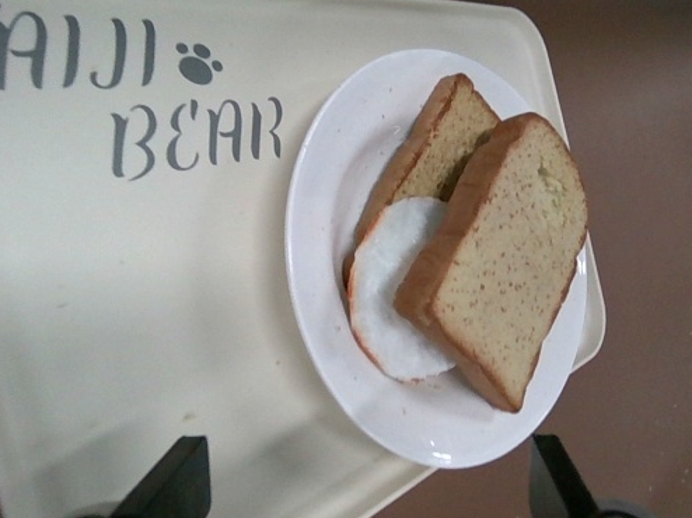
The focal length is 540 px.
| in-plane offset from the gripper axis to the plate at (329,200) | left: 1.0 inches and up: 2.9 inches |
